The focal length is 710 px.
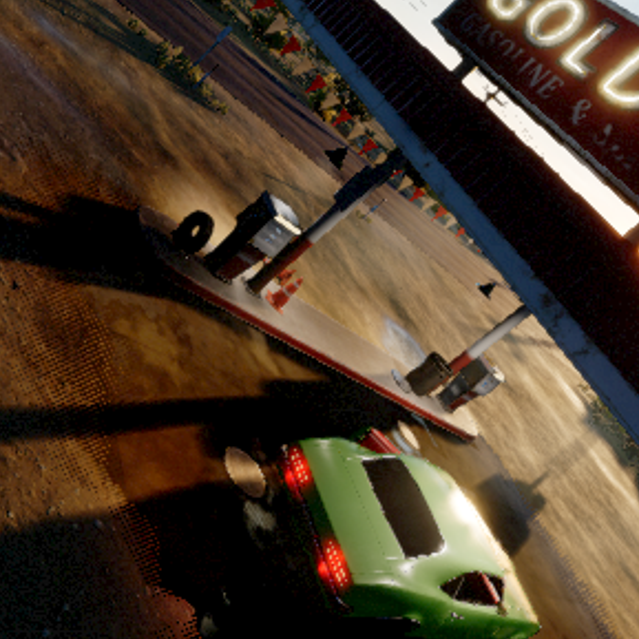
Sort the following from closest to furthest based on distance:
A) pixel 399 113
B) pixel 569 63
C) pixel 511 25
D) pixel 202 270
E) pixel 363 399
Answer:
1. pixel 399 113
2. pixel 569 63
3. pixel 511 25
4. pixel 202 270
5. pixel 363 399

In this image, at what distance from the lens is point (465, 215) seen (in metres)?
5.63

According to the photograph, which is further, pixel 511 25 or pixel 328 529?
pixel 511 25

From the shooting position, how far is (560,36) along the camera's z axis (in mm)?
8166

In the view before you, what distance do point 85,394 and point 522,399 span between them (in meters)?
21.8

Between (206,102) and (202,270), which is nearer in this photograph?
(202,270)

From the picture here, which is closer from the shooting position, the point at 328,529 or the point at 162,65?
the point at 328,529

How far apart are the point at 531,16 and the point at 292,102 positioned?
2270cm

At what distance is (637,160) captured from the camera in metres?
7.11

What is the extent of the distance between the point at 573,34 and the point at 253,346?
21.5ft

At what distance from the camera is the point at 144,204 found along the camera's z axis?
11621mm

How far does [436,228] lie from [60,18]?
29.1m

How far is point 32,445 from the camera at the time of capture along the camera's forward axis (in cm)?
643

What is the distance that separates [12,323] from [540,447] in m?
20.1

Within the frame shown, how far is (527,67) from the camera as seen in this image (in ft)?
27.3

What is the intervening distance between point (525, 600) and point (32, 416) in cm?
757

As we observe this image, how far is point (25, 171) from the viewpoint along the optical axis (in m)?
9.17

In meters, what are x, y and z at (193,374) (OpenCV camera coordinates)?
(-1.63, 0.64, 9.41)

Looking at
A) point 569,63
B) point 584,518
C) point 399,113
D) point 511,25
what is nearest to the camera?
point 399,113

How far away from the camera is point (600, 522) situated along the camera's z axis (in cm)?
2340

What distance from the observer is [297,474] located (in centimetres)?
841

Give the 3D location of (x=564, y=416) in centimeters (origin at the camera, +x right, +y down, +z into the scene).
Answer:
(1030, 380, 3121)

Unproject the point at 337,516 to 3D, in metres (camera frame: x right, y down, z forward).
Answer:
(0.18, 2.00, 8.03)
